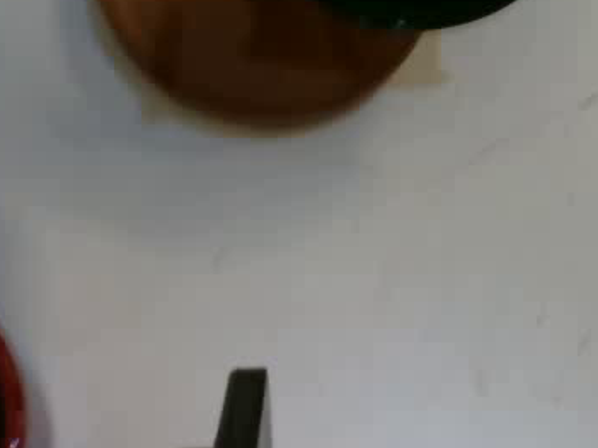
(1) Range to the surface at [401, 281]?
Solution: Estimated at 423 mm.
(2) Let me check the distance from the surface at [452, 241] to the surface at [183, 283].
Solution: I'd say 113 mm.
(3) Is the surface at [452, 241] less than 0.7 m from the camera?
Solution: Yes.
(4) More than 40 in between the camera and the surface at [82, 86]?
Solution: No.
